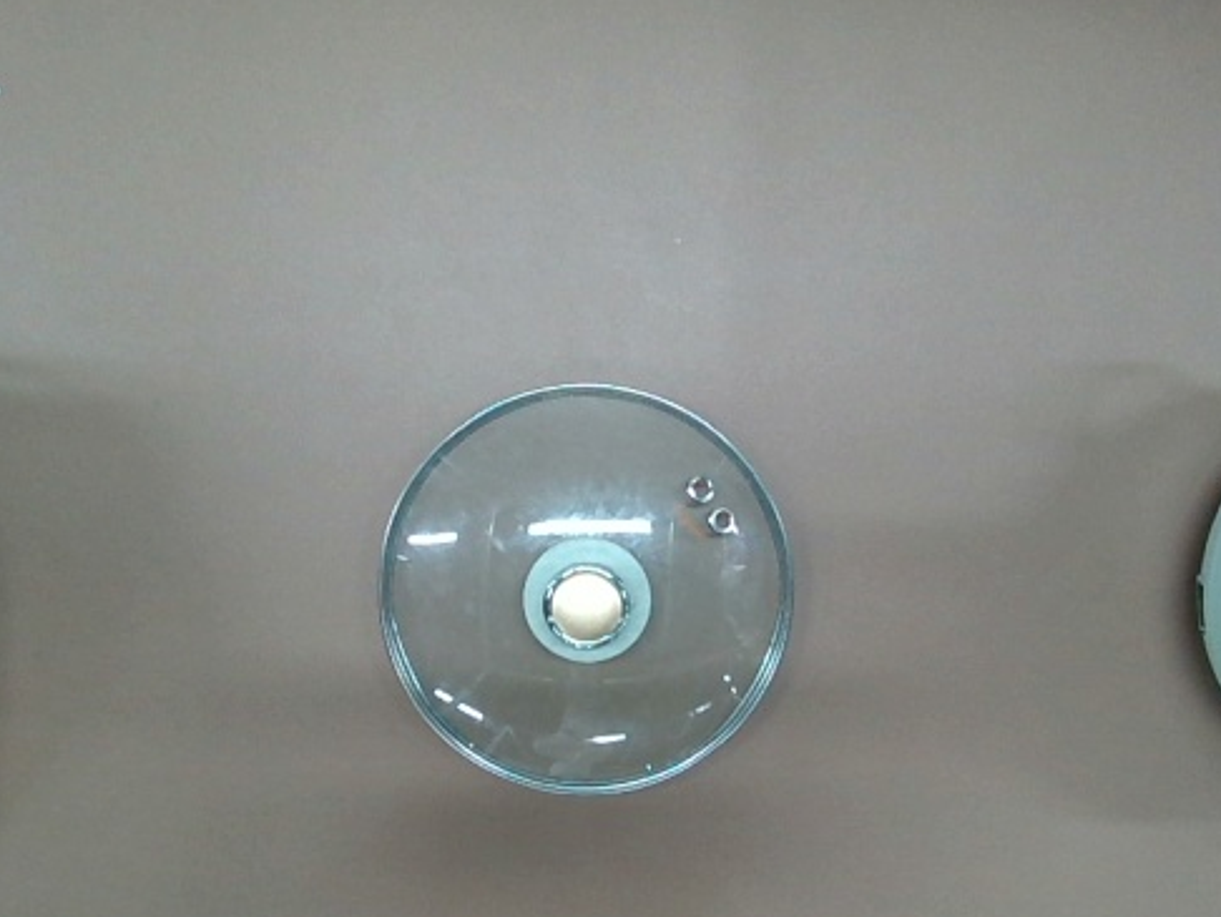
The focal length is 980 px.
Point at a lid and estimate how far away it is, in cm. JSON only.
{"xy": [503, 659], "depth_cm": 57.5}
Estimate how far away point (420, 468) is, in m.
0.555
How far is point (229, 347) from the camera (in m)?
0.548
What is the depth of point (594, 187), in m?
0.538
